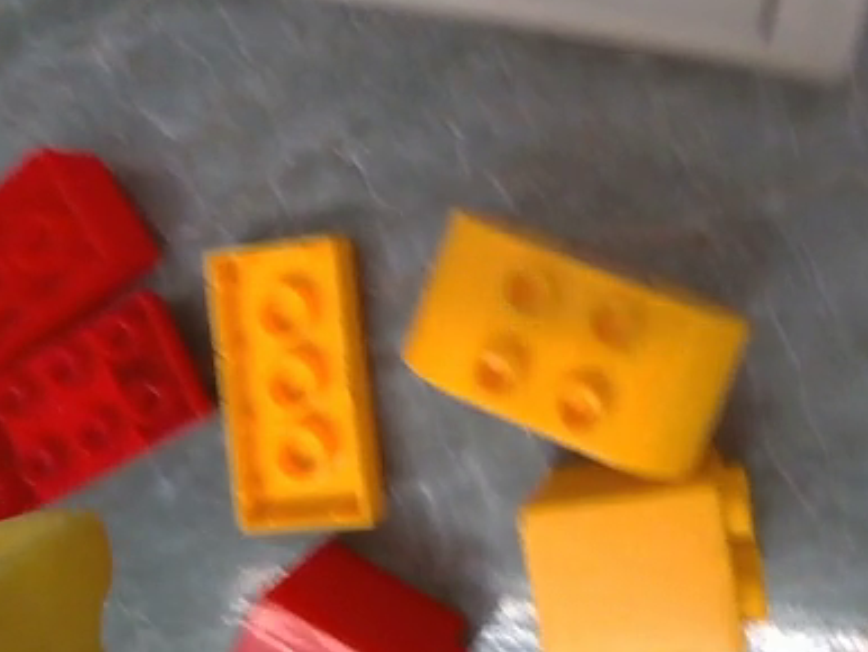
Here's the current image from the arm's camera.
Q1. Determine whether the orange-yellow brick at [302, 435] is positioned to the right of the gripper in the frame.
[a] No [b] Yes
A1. a

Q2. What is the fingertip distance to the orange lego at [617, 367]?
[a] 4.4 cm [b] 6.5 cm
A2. b

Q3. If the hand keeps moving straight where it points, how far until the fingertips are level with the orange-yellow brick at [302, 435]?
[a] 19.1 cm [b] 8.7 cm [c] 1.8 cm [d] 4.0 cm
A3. b

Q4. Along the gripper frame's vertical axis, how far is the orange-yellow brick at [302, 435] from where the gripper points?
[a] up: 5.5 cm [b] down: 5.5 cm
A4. b

